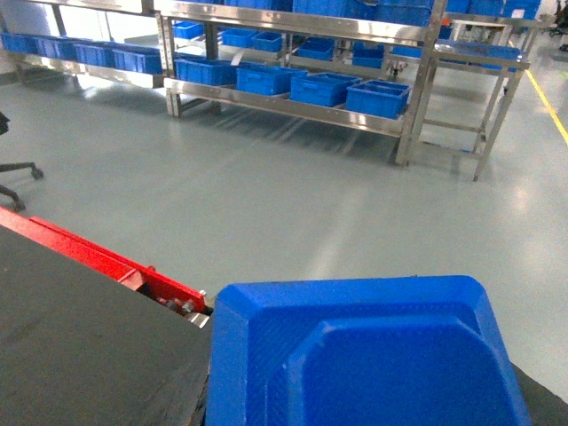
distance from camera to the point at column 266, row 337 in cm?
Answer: 6.6
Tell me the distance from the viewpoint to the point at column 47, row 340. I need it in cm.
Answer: 37.4
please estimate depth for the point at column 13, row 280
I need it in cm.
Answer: 44.0
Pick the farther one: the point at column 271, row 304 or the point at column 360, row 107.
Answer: point at column 360, row 107
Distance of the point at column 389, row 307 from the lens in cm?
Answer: 6.7
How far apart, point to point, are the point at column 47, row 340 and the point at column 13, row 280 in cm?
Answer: 12.0
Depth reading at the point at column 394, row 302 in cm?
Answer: 6.8
